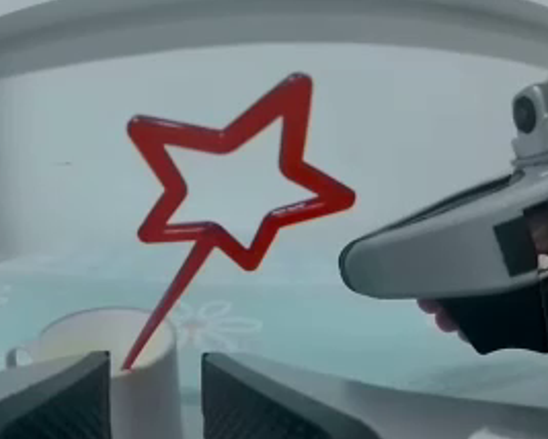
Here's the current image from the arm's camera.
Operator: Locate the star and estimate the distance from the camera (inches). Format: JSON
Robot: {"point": [237, 177], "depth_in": 36.9}
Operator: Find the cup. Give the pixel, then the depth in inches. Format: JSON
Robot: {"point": [122, 390], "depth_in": 4.7}
